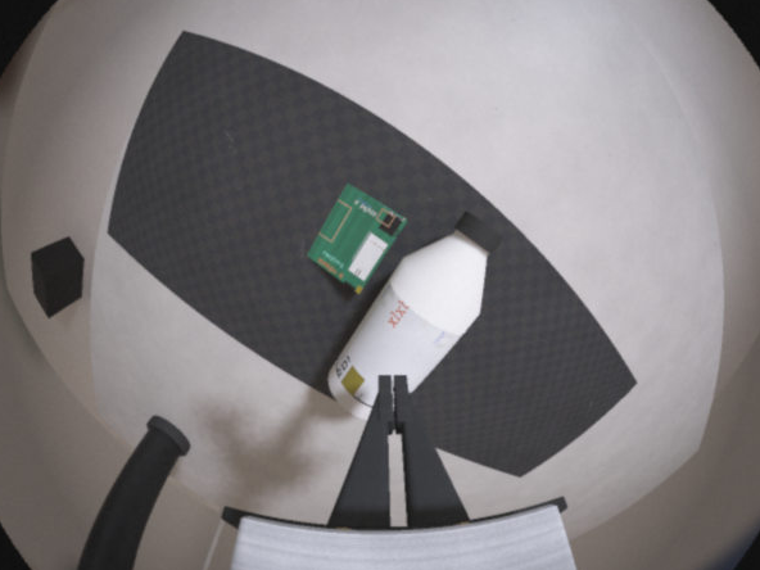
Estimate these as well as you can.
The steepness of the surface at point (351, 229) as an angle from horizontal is 15°.
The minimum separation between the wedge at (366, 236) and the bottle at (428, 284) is 0.5 inches.
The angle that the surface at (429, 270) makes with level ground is 52°.
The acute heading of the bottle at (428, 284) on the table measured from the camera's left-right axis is 59°.
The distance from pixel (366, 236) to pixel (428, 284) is 2.5 inches.
